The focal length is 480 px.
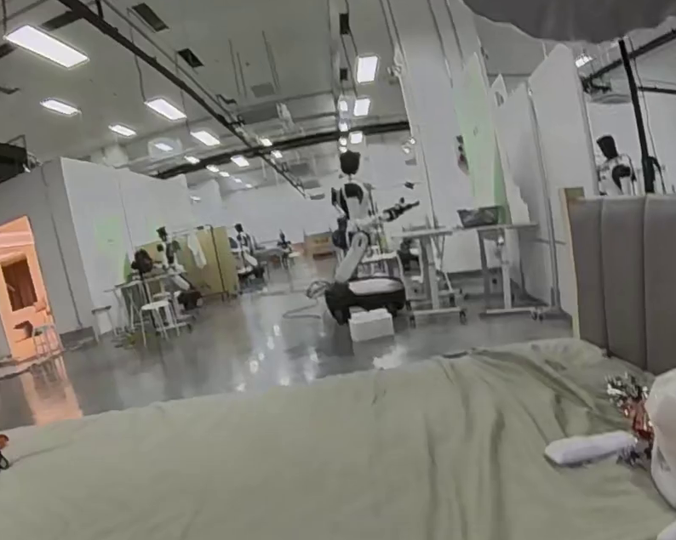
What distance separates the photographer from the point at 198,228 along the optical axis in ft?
23.75

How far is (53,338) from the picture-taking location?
664.5cm

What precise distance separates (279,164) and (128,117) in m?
2.65

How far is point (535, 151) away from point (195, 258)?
17.255 ft

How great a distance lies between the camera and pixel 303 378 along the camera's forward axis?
298.8 centimetres

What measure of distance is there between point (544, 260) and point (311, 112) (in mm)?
5274

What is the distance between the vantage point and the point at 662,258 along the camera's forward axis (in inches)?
30.60

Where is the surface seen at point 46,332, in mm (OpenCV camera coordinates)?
(-4527, 740, 6638)

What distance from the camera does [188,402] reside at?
3.735ft

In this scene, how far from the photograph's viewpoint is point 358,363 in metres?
3.13

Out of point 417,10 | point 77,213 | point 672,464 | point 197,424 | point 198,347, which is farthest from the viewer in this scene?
point 77,213

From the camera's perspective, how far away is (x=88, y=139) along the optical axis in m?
7.31

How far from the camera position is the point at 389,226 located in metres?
4.71

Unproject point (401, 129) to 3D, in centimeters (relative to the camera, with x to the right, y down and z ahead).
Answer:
(101.0, -224.2, 758.1)

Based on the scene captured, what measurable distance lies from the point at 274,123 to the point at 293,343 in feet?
16.50

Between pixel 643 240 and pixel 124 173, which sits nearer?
pixel 643 240

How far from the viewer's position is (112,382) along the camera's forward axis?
3.91 meters

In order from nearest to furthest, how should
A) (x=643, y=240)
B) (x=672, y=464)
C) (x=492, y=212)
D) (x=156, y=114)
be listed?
(x=672, y=464), (x=643, y=240), (x=492, y=212), (x=156, y=114)

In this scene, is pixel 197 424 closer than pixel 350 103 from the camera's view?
Yes

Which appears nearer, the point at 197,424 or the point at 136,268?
the point at 197,424

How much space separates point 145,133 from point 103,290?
8.984 ft

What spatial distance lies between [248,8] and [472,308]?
5.97 meters

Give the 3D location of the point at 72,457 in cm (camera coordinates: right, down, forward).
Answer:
(-56.9, 37.7, 87.0)
